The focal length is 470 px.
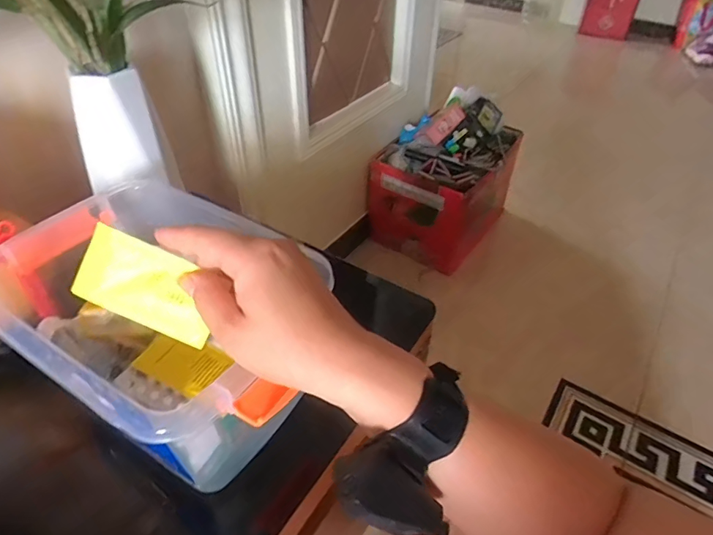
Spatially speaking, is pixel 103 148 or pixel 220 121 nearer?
pixel 103 148

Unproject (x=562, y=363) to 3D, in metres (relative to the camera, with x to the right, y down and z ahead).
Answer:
(0.545, 0.254, 1.247)

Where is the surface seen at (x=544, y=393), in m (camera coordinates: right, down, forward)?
(0.521, 0.349, 1.308)

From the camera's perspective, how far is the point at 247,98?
2.536ft

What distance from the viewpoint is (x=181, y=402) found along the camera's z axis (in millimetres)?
359

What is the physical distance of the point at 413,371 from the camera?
0.28 meters

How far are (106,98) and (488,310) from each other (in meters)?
1.10

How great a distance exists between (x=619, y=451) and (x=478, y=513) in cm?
79.9

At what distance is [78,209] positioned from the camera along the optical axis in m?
0.49

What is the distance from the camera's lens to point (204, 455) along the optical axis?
38.4 cm

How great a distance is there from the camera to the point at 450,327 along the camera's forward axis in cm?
140.2

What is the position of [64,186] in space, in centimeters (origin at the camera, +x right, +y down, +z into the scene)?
(-36.4, -10.0, 58.9)

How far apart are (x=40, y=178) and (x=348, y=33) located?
0.73m

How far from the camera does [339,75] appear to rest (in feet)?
3.52

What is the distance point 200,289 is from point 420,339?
0.37 meters

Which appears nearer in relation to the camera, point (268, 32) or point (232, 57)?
point (232, 57)

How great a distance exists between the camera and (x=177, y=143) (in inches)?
31.45

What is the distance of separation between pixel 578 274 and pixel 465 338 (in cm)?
38.7

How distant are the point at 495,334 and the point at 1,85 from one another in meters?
1.22

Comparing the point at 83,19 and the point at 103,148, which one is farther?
the point at 103,148

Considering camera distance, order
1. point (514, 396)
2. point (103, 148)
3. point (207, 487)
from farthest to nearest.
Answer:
1. point (514, 396)
2. point (103, 148)
3. point (207, 487)

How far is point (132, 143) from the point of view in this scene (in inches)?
21.34

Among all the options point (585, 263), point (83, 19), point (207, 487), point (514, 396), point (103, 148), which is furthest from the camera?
point (514, 396)
